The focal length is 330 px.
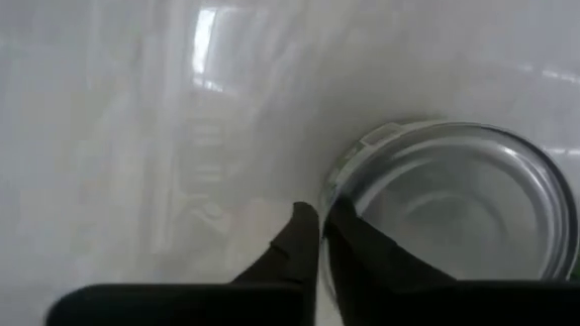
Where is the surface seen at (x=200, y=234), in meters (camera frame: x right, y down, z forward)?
(-0.035, 0.028, 0.127)

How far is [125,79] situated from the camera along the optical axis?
0.116 meters

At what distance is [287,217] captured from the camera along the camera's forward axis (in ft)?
0.419

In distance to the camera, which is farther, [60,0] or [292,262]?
[60,0]

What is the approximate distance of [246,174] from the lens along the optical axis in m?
0.122

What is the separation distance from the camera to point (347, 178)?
11.8 centimetres

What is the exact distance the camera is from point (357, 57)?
0.116m

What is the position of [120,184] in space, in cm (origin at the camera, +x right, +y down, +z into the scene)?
(-6.4, 0.8, 12.2)

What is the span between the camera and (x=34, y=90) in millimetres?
113

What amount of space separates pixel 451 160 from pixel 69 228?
147mm

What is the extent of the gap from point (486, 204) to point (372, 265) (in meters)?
0.089

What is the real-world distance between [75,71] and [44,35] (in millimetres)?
15

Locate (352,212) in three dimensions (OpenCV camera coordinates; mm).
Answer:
(18, 15, 97)

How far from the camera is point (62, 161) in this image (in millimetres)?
118

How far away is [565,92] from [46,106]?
0.183 meters

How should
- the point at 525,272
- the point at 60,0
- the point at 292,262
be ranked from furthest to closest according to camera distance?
1. the point at 525,272
2. the point at 60,0
3. the point at 292,262

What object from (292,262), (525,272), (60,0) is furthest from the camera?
(525,272)

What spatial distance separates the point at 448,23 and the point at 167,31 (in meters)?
0.098

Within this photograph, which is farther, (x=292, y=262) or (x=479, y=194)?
(x=479, y=194)

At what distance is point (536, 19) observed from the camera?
111mm

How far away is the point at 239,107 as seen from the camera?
119 mm

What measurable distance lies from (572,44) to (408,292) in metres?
0.118

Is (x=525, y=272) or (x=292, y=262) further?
(x=525, y=272)
